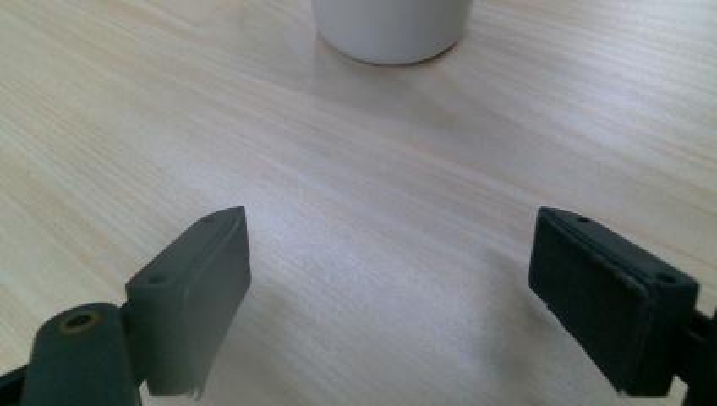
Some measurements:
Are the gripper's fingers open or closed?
The gripper's fingers are open.
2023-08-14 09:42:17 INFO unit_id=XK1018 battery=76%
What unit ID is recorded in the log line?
The unit ID is XK1018.
What distance separates the white cup located at (389, 29) from the camera in centimeters? Format: JSON
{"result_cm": 14}
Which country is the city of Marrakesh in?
Marrakesh is in Morocco.
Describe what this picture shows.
Two dark gripper fingers are held over a pale wood-grain surface, with the lower part of a rounded white object visible at the top edge.
Report the depth value at the surface at (575, 361). Give it in centimeters. Format: JSON
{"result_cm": 10}
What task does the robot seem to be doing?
Reaching toward a white object
